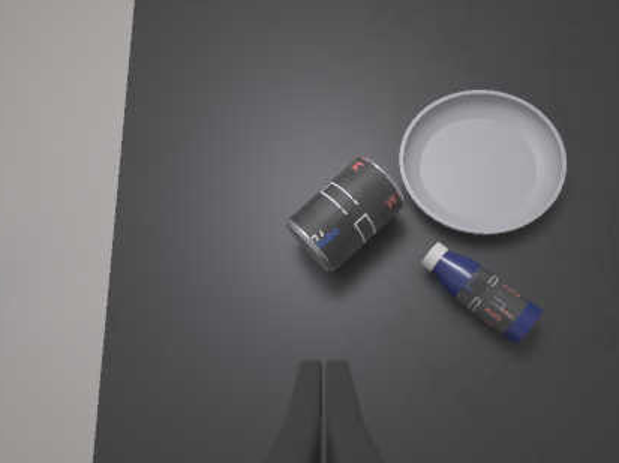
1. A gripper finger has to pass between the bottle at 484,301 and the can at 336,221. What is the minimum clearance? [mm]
53
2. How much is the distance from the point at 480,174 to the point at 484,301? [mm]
161
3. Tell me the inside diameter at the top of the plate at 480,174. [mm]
171
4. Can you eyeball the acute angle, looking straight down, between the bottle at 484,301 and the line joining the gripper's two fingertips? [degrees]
42
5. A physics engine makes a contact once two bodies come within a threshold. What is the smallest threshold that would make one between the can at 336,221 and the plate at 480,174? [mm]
14
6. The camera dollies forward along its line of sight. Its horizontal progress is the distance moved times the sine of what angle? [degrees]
22
